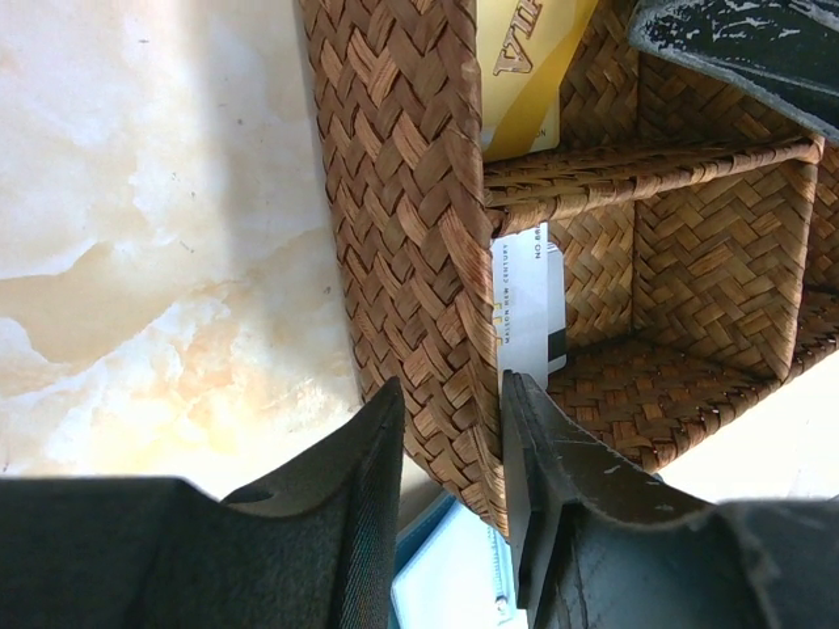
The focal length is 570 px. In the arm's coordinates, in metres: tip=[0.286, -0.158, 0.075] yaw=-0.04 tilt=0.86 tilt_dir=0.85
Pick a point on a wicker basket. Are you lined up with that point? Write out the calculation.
Wicker basket: at (730, 229)
Spot straight below the gripper: (460, 388)
Gap right in the image ≈ 0.143 m
Gap up in the image ≈ 0.034 m
Image right, in the arm's axes = (cos(yaw), sin(yaw)) = (cos(-0.04), sin(-0.04)) = (0.999, -0.040)
Image up, in the arm's axes = (-sin(yaw), cos(yaw)) = (0.040, 0.999)
Move = gap right · image right + gap up · image up = 0.143 · (0.999, -0.040) + 0.034 · (0.040, 0.999) = (0.144, 0.028) m
Target = tip + move = (0.286, -0.158) + (0.144, 0.028) = (0.430, -0.130) m
Distance to move = √(0.144² + 0.028²) = 0.147 m
Lined up (within 0.02 m)? 0.147 ≥ 0.02, so no
